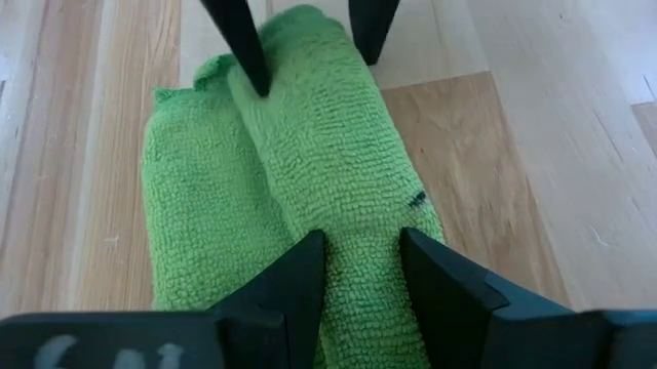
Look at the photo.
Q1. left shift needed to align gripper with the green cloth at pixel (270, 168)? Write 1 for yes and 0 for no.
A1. 1

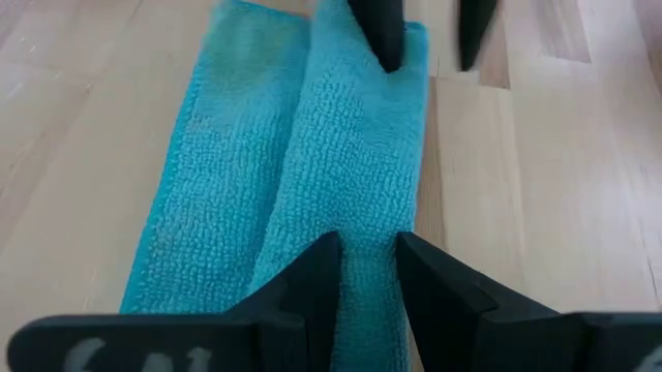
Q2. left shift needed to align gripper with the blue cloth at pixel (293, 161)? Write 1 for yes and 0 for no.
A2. 1

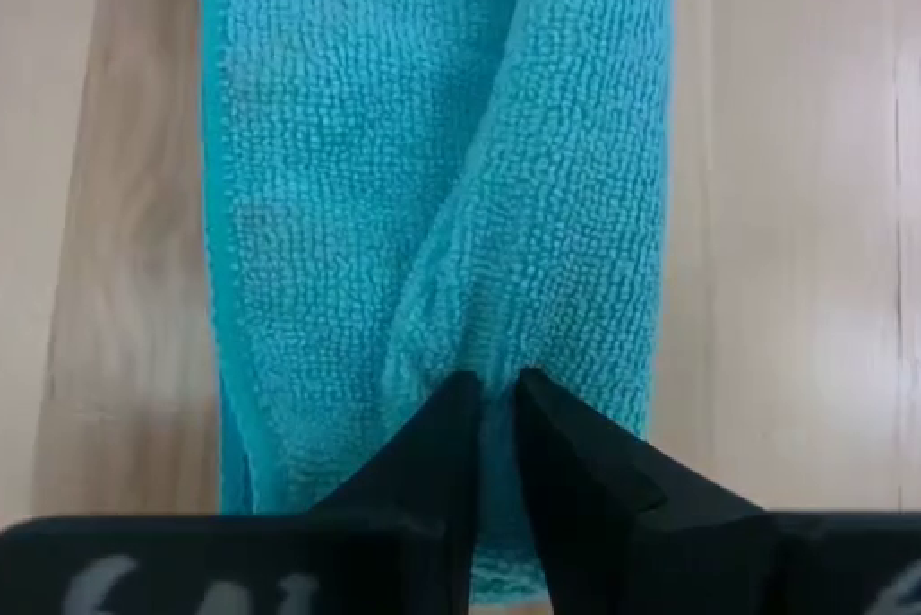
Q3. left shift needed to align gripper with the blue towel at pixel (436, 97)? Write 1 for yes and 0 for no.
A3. 1

